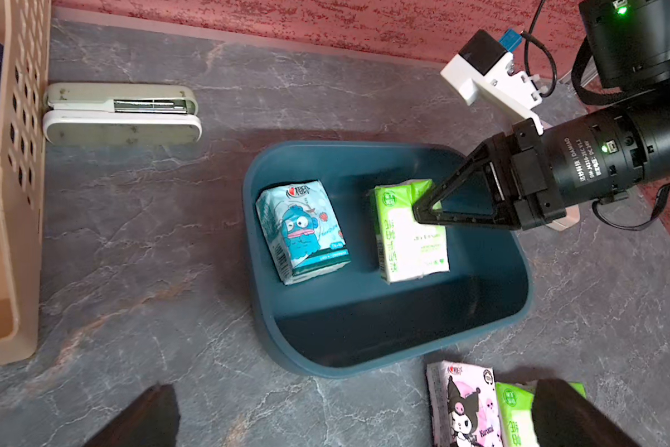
**If this photo were rotated 180 degrees, which would then sit nearer the top edge, the light blue packet at [303, 230] or the stapler at [122, 113]?**
The light blue packet.

**If the robot pushed the stapler at [122, 113] sideways toward the green-and-white packet at [406, 250], would it push to the left or right, as seen by the camera?**
Right.

**Which way should the wrist shift in the image, left or right, to go from hovering above the light blue packet at [303, 230] to hovering above the green-and-white packet at [406, 250]?**
Right.

**Suppose the light blue packet at [303, 230] gets carried past the stapler at [122, 113] to its far side. Would it go left or right across the image?**
Left.

